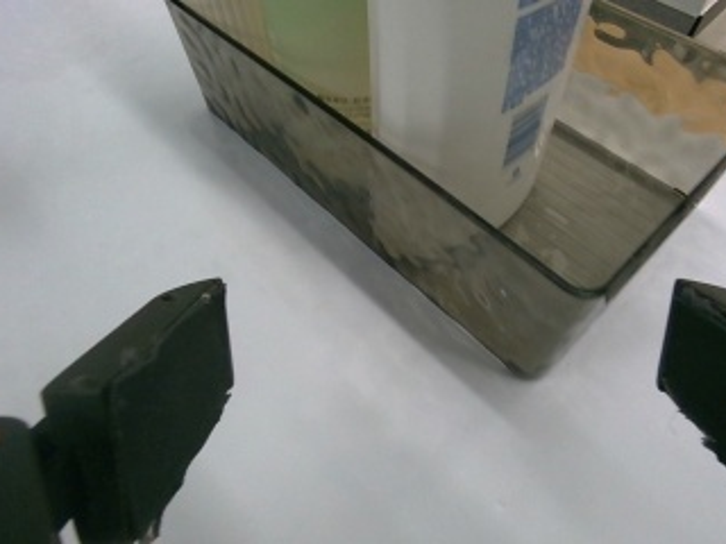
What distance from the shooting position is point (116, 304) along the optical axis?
24.3 cm

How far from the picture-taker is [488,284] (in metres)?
0.180

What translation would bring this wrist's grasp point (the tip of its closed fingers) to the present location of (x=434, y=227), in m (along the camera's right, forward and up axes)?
(0.010, 0.075, 0.023)

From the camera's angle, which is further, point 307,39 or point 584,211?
point 584,211

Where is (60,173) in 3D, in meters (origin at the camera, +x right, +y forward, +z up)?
(-0.172, 0.293, 0.056)

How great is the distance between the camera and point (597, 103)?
0.266 m

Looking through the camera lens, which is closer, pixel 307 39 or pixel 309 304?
pixel 307 39

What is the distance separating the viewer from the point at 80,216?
0.900ft

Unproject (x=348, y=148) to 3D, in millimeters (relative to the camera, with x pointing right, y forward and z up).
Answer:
(-6, 201, 50)

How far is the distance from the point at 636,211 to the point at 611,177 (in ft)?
0.085

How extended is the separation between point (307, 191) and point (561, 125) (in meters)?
0.159

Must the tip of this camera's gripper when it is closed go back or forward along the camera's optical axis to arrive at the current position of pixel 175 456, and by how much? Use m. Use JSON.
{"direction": "back", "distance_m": 0.035}

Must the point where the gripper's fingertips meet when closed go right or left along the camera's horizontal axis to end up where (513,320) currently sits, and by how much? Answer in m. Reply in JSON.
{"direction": "right", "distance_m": 0.039}

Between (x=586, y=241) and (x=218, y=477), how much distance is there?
0.202m

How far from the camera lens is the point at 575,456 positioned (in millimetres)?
191

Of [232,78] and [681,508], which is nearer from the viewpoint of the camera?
[681,508]

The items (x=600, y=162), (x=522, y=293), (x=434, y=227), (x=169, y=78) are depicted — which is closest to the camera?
(x=522, y=293)

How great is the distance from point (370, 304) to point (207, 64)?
0.512 feet

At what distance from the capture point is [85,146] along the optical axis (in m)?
0.305

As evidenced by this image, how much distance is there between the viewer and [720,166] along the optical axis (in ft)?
0.560

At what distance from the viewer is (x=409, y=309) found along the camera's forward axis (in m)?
0.231

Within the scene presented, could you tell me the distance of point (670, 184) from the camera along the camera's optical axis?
0.847ft

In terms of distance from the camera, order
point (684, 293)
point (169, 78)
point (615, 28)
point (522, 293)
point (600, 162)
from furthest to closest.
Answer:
1. point (169, 78)
2. point (600, 162)
3. point (615, 28)
4. point (522, 293)
5. point (684, 293)

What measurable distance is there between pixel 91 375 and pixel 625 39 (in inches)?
10.52

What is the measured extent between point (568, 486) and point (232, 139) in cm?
25.4

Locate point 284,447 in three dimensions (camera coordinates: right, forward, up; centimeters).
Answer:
(-3.1, 20.1, -7.1)

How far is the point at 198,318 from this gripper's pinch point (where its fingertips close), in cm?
5.3
